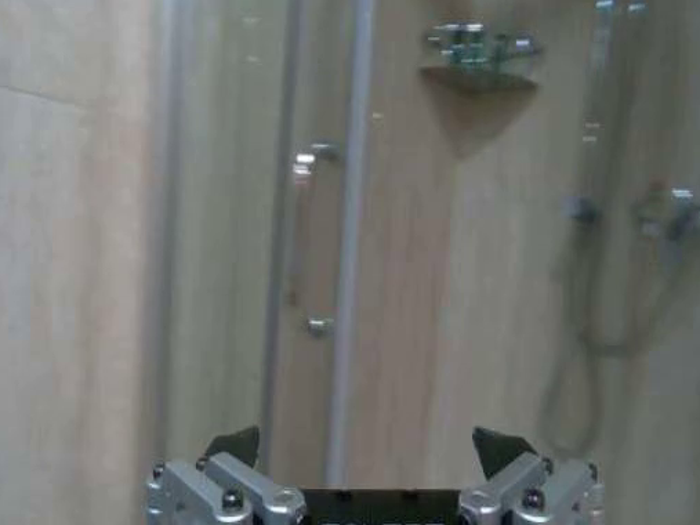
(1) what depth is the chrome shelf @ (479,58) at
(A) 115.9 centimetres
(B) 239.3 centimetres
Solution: A
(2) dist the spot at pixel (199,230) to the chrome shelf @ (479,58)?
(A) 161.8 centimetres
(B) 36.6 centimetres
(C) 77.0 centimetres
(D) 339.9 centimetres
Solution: C
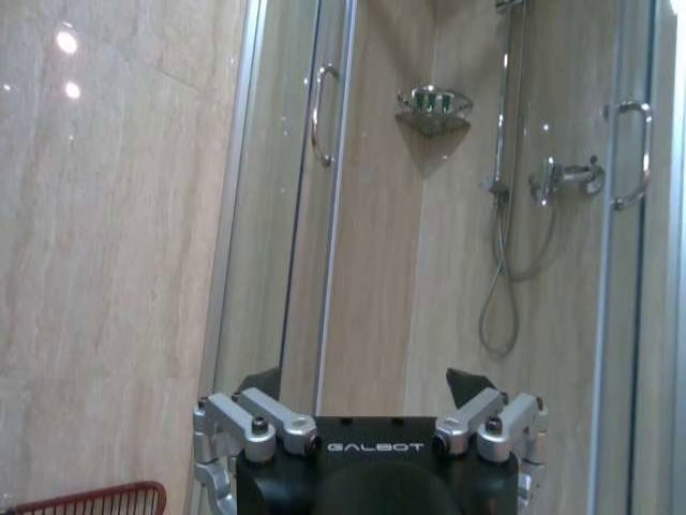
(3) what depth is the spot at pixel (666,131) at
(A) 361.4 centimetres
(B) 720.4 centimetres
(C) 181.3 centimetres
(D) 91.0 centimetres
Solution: D
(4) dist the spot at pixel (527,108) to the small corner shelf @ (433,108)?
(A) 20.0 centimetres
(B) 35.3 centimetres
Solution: B
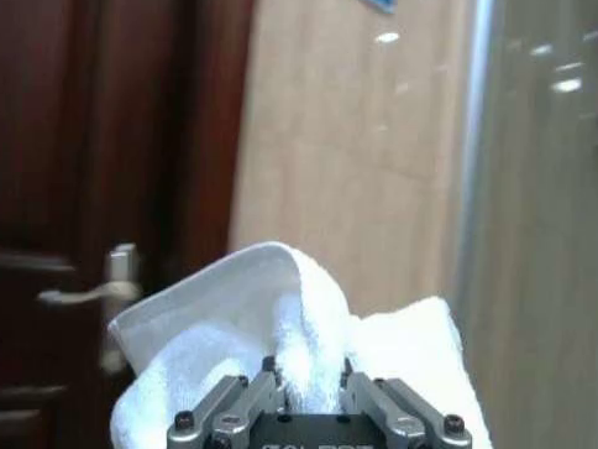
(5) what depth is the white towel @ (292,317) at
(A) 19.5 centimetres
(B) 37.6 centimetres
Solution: A
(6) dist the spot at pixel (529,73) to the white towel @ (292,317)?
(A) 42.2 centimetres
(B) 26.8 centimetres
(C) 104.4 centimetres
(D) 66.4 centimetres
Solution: C
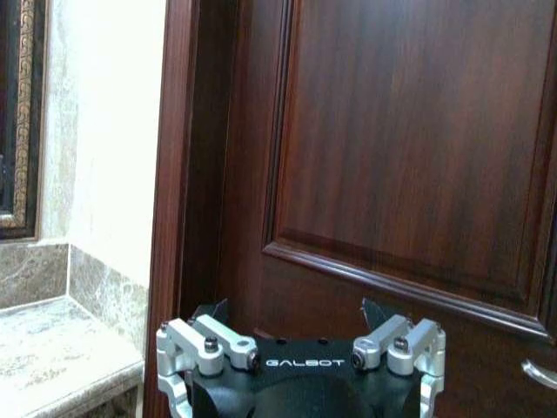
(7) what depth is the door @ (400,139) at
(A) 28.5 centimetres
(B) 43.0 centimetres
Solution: B
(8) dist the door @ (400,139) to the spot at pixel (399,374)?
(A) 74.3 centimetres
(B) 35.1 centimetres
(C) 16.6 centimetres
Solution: B
